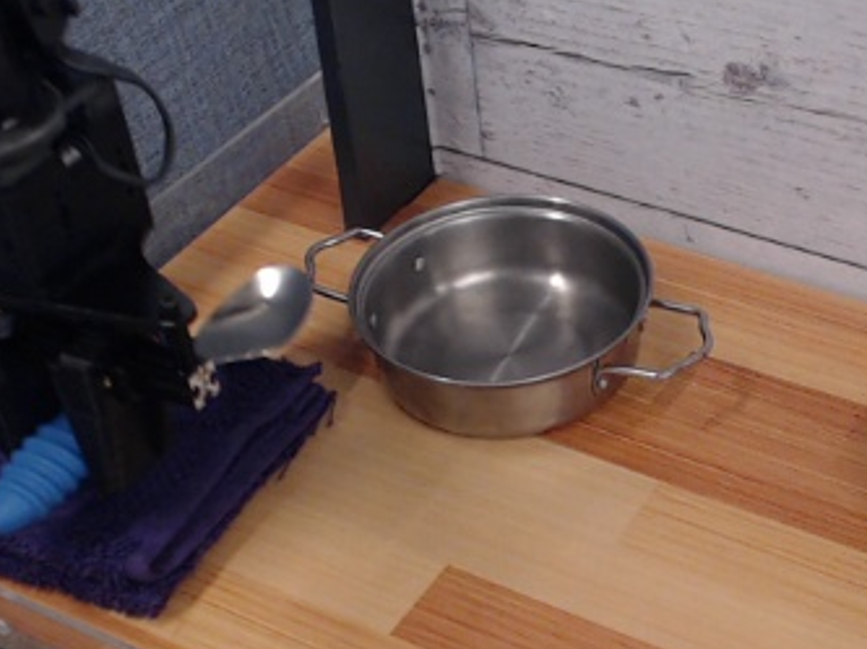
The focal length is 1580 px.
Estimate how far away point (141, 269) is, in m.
0.417
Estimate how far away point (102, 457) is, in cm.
43.6
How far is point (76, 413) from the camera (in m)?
0.427
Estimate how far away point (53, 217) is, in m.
0.402
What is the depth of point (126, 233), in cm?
42.8
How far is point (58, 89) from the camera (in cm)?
40.1
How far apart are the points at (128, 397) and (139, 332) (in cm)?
1.8
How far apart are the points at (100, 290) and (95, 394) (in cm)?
2.8
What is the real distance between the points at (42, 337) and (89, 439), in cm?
3.0
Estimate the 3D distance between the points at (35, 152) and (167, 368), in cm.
6.3
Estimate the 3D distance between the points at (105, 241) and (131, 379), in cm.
3.7
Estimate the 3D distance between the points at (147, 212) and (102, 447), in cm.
6.5
